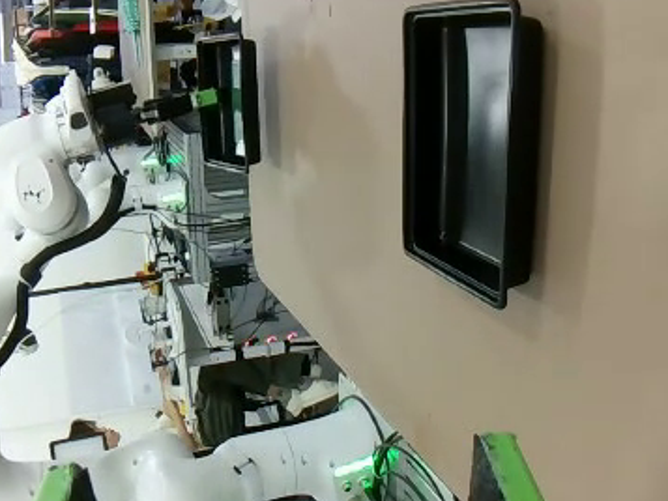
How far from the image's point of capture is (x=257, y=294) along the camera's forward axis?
11.382ft

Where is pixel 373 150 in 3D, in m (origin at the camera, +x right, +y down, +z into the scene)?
(0.037, -0.094, 0.630)

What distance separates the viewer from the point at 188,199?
98.24 inches

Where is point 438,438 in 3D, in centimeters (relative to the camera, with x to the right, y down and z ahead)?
(9.3, 16.4, 57.5)

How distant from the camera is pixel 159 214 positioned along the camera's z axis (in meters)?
2.65

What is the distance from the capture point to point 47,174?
879 millimetres

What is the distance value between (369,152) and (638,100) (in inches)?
13.63

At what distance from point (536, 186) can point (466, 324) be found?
143 mm

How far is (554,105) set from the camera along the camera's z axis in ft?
1.26

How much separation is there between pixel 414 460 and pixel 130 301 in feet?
7.16

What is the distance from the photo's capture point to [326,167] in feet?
2.47

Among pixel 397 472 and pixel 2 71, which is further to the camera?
pixel 2 71

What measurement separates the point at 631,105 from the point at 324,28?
0.44 metres

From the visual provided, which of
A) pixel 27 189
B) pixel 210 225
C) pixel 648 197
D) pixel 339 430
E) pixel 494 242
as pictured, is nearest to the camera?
pixel 648 197

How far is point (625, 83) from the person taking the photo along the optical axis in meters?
0.33

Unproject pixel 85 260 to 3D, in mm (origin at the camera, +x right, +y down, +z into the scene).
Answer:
(-1176, 41, 3063)

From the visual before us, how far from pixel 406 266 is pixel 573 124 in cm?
25.4

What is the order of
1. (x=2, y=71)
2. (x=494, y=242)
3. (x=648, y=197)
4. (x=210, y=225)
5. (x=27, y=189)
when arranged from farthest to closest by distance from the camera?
(x=2, y=71), (x=210, y=225), (x=27, y=189), (x=494, y=242), (x=648, y=197)

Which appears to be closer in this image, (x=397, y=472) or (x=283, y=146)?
(x=283, y=146)

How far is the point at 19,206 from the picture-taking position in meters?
0.88

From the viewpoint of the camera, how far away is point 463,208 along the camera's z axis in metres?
0.49

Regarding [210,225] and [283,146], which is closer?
[283,146]

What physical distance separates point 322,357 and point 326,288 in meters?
2.46
